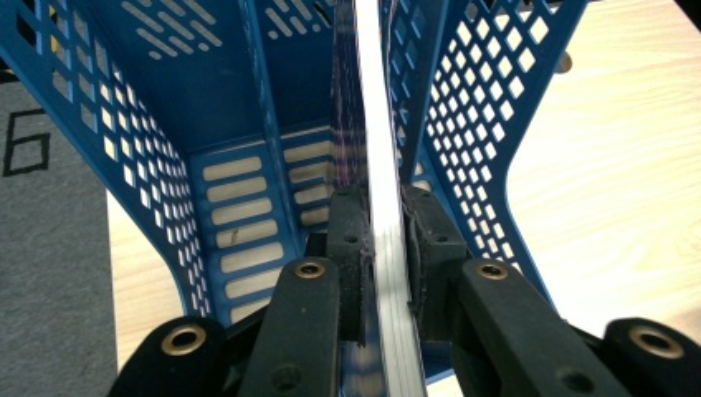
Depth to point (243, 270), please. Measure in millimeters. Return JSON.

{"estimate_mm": 333}

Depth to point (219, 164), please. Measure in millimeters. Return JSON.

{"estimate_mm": 369}

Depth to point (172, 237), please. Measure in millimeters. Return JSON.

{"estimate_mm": 247}

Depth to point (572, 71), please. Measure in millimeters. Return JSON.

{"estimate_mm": 467}

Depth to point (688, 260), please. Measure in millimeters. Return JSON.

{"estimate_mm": 381}

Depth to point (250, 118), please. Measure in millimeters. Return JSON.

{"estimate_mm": 346}

